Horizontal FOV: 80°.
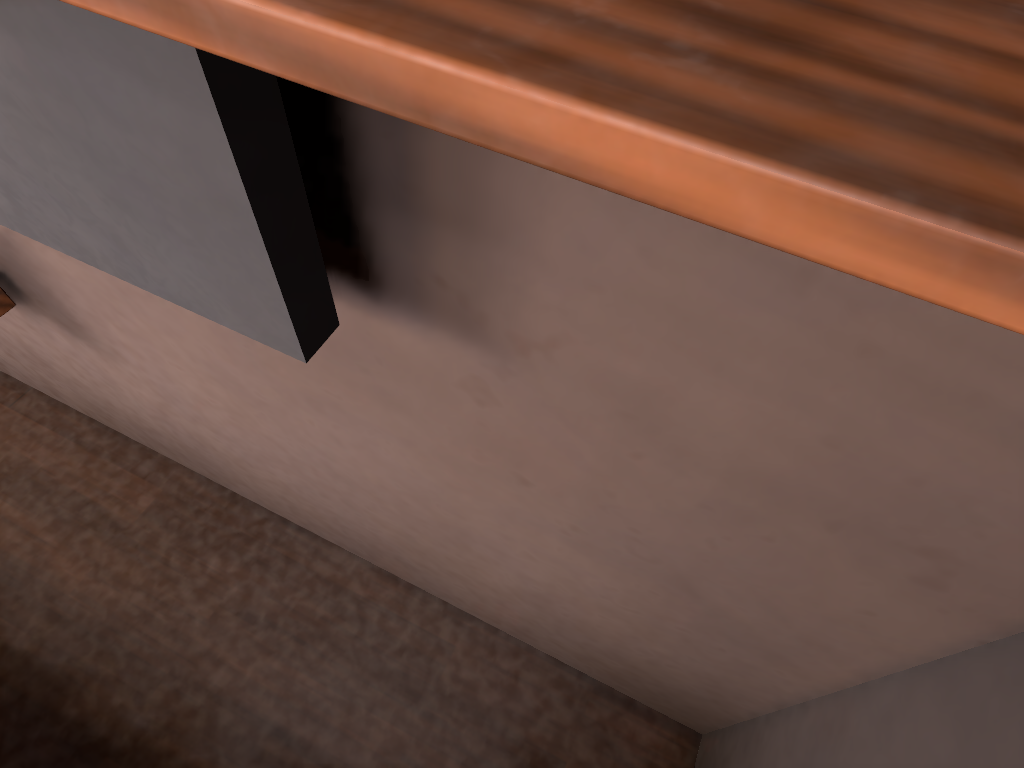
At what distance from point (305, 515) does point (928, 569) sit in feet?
5.72

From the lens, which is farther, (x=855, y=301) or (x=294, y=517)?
(x=294, y=517)

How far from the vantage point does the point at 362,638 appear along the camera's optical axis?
1972mm

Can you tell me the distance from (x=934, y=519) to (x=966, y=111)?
62.3cm

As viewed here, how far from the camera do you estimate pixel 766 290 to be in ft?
1.91

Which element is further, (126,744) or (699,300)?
(126,744)

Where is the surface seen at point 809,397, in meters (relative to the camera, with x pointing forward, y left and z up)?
(0.660, -0.320, -0.015)

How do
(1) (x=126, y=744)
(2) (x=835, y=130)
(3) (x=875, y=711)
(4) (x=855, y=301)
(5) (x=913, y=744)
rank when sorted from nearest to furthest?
1. (2) (x=835, y=130)
2. (4) (x=855, y=301)
3. (5) (x=913, y=744)
4. (3) (x=875, y=711)
5. (1) (x=126, y=744)

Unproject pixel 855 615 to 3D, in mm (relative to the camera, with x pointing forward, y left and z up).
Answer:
(956, -535, -361)

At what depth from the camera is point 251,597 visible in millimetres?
2023

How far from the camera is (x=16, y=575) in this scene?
6.611 ft

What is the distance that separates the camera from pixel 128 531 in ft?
6.96

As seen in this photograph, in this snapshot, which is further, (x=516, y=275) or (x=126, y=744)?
(x=126, y=744)

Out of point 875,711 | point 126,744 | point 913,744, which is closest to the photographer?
point 913,744

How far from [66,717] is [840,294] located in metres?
2.29

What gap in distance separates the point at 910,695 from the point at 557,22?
44.83 inches

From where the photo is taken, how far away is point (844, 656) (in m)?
1.07

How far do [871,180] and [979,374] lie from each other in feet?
1.47

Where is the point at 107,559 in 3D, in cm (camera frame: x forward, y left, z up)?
(206.3, 136.1, -59.0)

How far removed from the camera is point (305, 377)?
1201 mm

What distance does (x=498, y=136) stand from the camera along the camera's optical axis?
0.26 meters

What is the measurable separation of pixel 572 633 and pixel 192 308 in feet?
4.37

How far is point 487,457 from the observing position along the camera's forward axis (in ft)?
3.64
